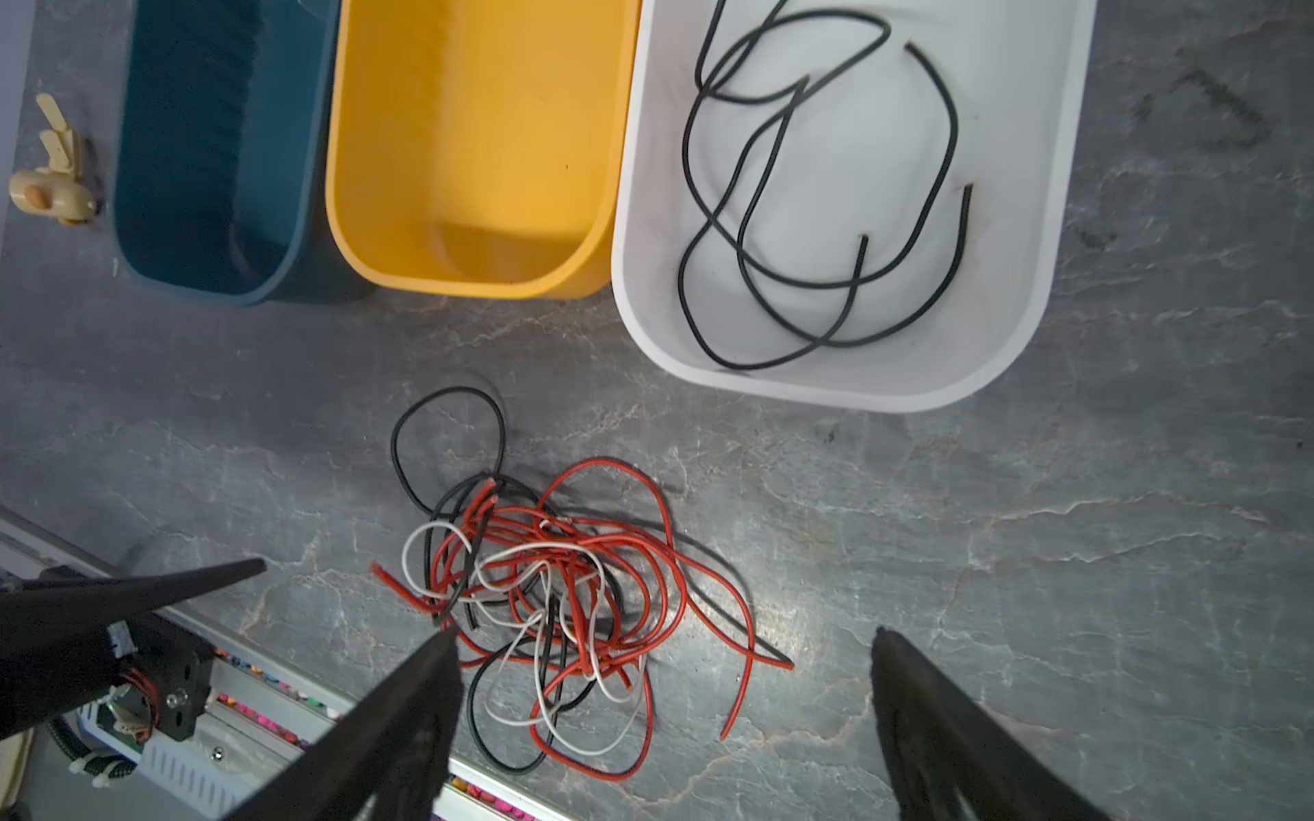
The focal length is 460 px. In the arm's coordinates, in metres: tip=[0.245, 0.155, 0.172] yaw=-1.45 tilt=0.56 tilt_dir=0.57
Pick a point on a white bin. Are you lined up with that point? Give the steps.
White bin: at (1006, 49)
Where the gripper would land: (737, 503)
Gap right in the picture: about 0.121 m
Gap up in the picture: about 0.196 m
Picture right, in the arm's axes = (cos(yaw), sin(yaw)) = (cos(-1.45), sin(-1.45)) = (0.121, -0.993)
Picture up, in the arm's axes = (-sin(yaw), cos(yaw)) = (0.993, 0.121)
Move = gap right * picture right + gap up * picture up = 0.121 * (0.121, -0.993) + 0.196 * (0.993, 0.121) = (0.209, -0.096) m
Target = tip + move = (0.245, 0.155) + (0.209, -0.096) = (0.454, 0.059) m
Distance to move = sqrt(0.209^2 + (-0.096)^2) = 0.230 m
Lined up (within 0.02 m)? 0.230 >= 0.02, so no
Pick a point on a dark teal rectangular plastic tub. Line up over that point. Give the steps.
Dark teal rectangular plastic tub: at (221, 224)
Where the gripper would land: (737, 503)
Gap right in the picture: about -0.369 m
Gap up in the picture: about 0.176 m
Picture right, in the arm's axes = (cos(yaw), sin(yaw)) = (cos(-1.45), sin(-1.45)) = (0.121, -0.993)
Picture up, in the arm's axes = (-sin(yaw), cos(yaw)) = (0.993, 0.121)
Move = gap right * picture right + gap up * picture up = -0.369 * (0.121, -0.993) + 0.176 * (0.993, 0.121) = (0.130, 0.388) m
Target = tip + move = (0.245, 0.155) + (0.130, 0.388) = (0.375, 0.543) m
Distance to move = sqrt(0.130^2 + 0.388^2) = 0.409 m
Lined up before the move (within 0.02 m)? 0.409 >= 0.02, so no
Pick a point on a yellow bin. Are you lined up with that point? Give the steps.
Yellow bin: at (481, 92)
Where the gripper would land: (737, 503)
Gap right in the picture: about -0.157 m
Gap up in the picture: about 0.236 m
Picture right, in the arm's axes = (cos(yaw), sin(yaw)) = (cos(-1.45), sin(-1.45)) = (0.121, -0.993)
Picture up, in the arm's axes = (-sin(yaw), cos(yaw)) = (0.993, 0.121)
Move = gap right * picture right + gap up * picture up = -0.157 * (0.121, -0.993) + 0.236 * (0.993, 0.121) = (0.215, 0.184) m
Target = tip + move = (0.245, 0.155) + (0.215, 0.184) = (0.460, 0.339) m
Distance to move = sqrt(0.215^2 + 0.184^2) = 0.283 m
Lined up (within 0.02 m)? 0.283 >= 0.02, so no
